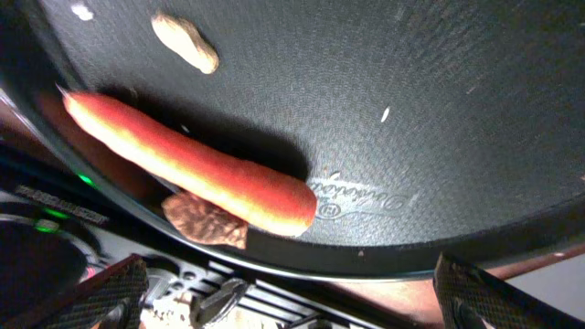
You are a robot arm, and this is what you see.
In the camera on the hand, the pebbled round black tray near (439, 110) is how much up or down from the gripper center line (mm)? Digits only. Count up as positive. 31
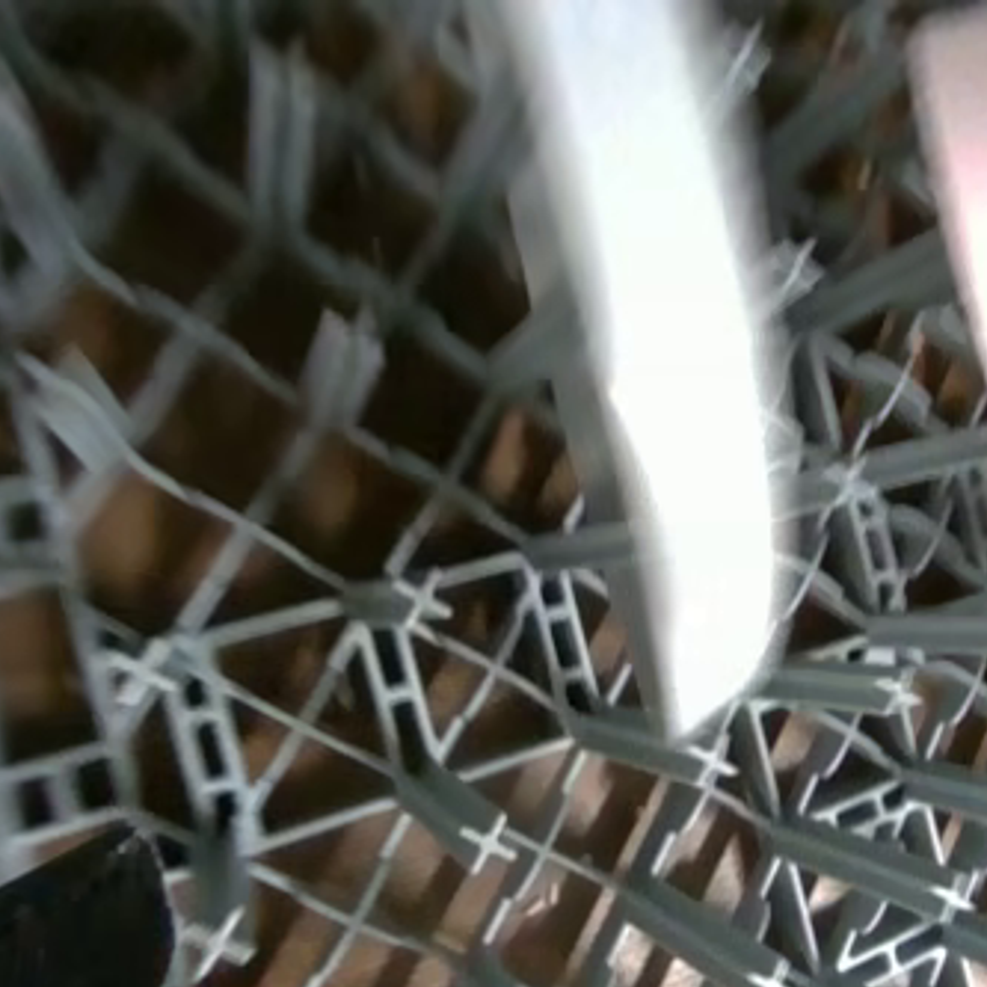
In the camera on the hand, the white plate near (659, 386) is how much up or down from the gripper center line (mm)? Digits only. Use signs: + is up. 33
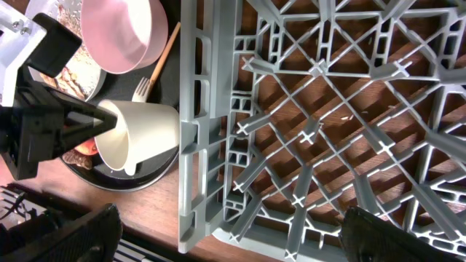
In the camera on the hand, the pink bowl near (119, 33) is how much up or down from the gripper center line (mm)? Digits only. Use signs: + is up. 59
